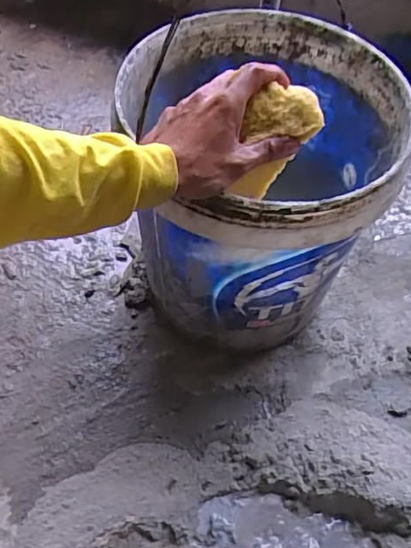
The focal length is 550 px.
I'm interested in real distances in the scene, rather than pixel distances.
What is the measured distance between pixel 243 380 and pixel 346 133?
1.108 ft

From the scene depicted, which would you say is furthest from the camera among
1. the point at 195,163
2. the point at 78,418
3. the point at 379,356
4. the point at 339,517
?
the point at 379,356

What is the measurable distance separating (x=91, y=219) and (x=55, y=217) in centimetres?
3.4

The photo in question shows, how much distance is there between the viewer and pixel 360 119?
2.181 feet

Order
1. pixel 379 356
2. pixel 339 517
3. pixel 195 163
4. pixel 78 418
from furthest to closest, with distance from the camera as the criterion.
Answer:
pixel 379 356 → pixel 78 418 → pixel 339 517 → pixel 195 163

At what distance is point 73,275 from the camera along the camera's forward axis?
2.615ft

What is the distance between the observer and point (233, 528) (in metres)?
0.600

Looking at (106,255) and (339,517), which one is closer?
(339,517)

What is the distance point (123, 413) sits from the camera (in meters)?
0.680

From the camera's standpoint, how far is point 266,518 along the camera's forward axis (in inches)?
23.97

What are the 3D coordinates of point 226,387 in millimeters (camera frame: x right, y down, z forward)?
(27, 149, 717)

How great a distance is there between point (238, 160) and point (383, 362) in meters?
0.420

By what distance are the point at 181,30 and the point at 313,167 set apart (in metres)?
0.249

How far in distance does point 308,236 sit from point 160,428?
0.323 meters

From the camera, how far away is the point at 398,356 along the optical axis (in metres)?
0.757

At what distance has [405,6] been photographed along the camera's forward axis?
1.034m

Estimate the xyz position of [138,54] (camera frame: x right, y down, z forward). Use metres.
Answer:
(-0.072, -0.232, 0.583)

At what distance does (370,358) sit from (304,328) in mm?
95

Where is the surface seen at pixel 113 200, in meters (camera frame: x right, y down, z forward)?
(-0.069, -0.055, 0.407)

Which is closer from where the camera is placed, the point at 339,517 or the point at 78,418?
the point at 339,517

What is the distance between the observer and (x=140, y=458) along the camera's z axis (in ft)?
2.098

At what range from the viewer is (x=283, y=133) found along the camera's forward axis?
47.9 cm

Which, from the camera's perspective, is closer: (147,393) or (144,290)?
(147,393)
